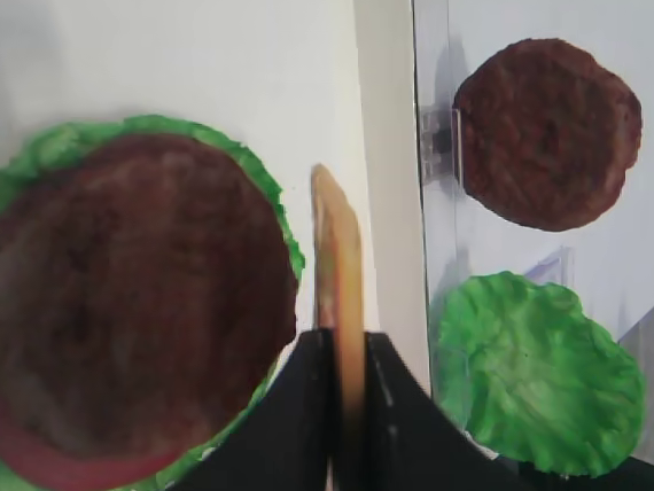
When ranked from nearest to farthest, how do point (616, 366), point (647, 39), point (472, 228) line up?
point (616, 366)
point (472, 228)
point (647, 39)

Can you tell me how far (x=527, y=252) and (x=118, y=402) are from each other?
0.305 meters

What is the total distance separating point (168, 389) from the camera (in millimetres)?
157

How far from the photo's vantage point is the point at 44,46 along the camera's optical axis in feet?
0.532

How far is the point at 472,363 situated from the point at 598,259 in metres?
0.222

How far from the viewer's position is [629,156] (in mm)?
233

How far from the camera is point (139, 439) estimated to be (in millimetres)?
154

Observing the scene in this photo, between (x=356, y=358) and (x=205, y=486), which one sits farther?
(x=356, y=358)

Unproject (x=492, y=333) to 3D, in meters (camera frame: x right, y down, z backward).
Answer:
(0.091, 0.048, -0.309)

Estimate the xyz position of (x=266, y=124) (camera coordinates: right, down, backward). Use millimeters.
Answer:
(-23, -47, -215)

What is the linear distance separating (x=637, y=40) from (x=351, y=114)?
33.5cm

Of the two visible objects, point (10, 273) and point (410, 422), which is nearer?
point (410, 422)

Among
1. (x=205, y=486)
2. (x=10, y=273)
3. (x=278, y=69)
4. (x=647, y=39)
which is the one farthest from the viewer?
(x=647, y=39)

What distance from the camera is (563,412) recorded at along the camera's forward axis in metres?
0.299

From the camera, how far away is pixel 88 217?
0.141 meters

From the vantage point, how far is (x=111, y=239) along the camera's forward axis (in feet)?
0.471

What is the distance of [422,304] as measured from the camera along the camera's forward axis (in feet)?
0.877

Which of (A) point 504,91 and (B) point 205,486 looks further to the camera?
(A) point 504,91

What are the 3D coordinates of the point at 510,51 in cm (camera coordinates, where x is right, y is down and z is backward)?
(8.4, -8.9, -25.4)

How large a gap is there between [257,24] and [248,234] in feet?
0.284

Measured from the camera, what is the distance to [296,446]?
0.076 m

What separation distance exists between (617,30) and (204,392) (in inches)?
16.37

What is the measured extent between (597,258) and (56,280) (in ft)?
1.447
